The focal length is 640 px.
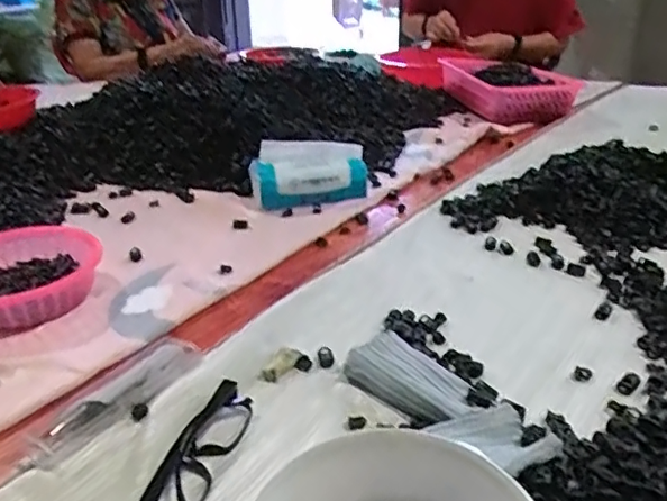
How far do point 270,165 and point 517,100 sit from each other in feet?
1.863

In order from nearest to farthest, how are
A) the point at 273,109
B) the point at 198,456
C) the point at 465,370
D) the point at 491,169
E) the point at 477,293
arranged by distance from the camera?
the point at 198,456 < the point at 465,370 < the point at 477,293 < the point at 491,169 < the point at 273,109

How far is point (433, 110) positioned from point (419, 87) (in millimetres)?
106

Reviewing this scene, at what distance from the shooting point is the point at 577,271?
2.319 feet

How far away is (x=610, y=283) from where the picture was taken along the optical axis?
26.47 inches

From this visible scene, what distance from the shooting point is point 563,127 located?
121.7cm

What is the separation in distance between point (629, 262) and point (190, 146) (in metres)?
0.702

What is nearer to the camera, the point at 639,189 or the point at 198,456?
the point at 198,456

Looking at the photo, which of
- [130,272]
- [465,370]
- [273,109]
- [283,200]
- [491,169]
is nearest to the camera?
[465,370]

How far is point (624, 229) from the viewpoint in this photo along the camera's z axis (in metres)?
0.772

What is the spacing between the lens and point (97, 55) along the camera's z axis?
2404 mm

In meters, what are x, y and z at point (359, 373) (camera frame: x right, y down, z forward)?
(0.023, 0.105, 0.546)

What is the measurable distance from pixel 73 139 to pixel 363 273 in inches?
28.49

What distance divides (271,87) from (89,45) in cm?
149.0

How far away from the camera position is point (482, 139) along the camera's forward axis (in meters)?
1.174

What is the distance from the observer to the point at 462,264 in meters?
0.732

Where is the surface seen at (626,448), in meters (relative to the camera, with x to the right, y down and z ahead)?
(0.199, 0.135, 0.433)

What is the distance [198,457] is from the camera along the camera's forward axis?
0.478m

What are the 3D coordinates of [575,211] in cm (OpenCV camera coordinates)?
(31.0, -5.0, 81.6)

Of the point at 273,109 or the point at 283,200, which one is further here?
the point at 273,109

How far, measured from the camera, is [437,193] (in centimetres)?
95.0

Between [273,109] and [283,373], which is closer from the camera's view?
[283,373]

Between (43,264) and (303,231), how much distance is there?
1.100 ft
